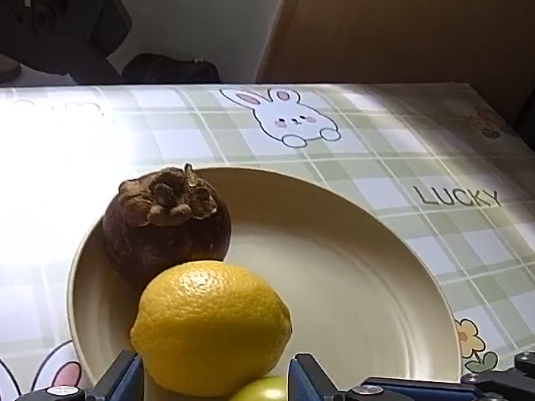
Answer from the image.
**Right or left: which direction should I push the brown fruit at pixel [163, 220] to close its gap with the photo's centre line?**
Right

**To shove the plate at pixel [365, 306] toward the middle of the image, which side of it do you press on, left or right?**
Right

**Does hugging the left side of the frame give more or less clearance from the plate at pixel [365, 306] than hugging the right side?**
More

